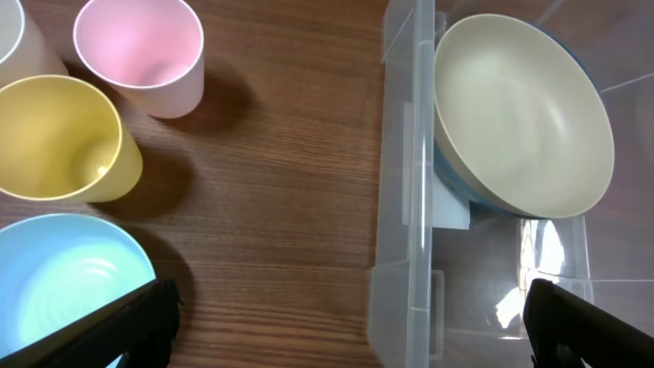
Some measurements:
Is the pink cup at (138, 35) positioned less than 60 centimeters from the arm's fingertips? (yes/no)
Yes.
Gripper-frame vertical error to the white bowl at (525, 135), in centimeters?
Down: 6.1 centimeters.
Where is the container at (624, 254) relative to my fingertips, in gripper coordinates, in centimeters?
Right: 27.0 centimeters; down: 16.2 centimeters; forward: 21.3 centimeters.
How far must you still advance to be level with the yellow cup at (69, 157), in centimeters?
About 17.8 centimeters.
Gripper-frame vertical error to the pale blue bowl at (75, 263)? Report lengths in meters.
Down: 0.109 meters.
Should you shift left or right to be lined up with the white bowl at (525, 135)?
Right.
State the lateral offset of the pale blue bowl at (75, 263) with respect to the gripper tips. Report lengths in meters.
Left: 0.207 meters.
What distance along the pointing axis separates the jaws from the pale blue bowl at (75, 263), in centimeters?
About 13.6 centimeters.
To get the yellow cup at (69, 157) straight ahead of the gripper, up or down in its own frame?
Down.
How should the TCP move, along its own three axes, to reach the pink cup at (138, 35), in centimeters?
Left: 16.4 centimeters; up: 4.3 centimeters; forward: 21.9 centimeters.
